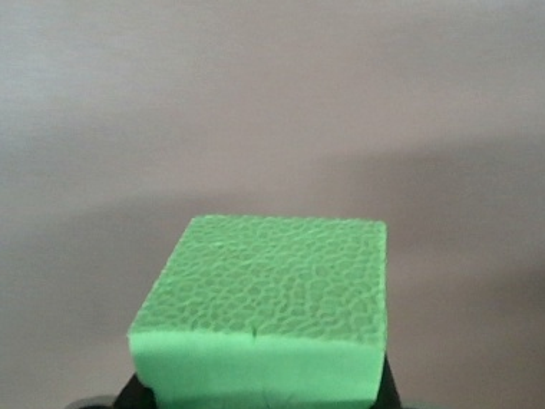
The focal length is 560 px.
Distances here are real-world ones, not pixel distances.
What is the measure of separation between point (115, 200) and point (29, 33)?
95 millimetres

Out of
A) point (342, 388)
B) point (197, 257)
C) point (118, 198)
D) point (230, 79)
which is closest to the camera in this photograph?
point (342, 388)

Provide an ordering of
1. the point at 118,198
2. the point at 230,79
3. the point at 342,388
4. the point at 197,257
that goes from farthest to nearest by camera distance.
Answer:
the point at 118,198
the point at 230,79
the point at 197,257
the point at 342,388

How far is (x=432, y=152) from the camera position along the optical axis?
0.29 m

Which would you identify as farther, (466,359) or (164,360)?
(466,359)

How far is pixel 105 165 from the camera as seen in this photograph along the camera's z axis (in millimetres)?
301

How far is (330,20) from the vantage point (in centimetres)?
27.4

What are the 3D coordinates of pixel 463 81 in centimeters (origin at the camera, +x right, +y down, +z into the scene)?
(9.8, -6.3, 27.8)

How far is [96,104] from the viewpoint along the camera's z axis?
29.2 centimetres

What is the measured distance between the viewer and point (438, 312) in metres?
0.32

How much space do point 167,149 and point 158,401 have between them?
0.592 ft

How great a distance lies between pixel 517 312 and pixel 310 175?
14.2 centimetres

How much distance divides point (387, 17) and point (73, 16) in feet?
0.52

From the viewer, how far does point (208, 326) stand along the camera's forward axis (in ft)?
0.41

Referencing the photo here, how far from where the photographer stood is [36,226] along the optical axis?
313mm

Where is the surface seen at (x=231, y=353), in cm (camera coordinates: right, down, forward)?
(-0.9, 3.3, 12.6)

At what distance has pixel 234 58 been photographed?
281 mm

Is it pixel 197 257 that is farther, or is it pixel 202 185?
pixel 202 185

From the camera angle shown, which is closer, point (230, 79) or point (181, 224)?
point (230, 79)

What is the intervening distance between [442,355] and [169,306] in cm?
23.3

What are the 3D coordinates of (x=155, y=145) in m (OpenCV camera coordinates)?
(-0.061, -0.031, 0.297)

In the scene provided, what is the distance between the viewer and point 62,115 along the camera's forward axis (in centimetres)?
29.5

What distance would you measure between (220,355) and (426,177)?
0.648 ft
